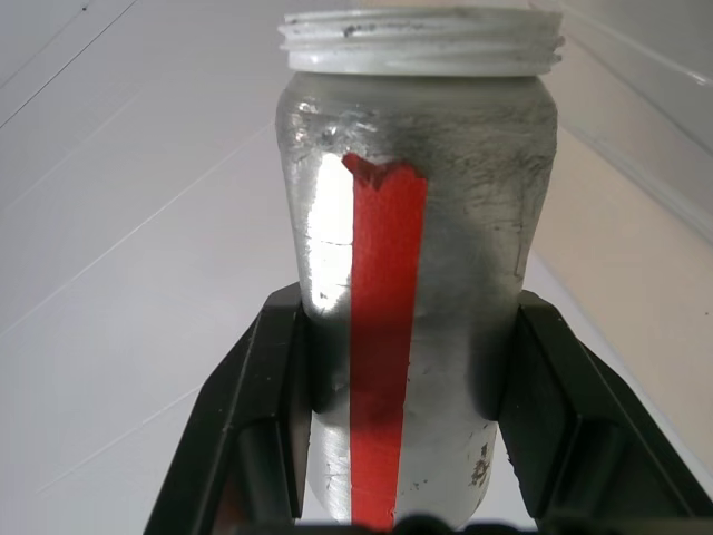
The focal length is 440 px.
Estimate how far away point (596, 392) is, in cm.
6.4
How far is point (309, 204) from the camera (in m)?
0.07
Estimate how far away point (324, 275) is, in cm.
6.8
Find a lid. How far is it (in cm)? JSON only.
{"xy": [488, 39], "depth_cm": 5.5}
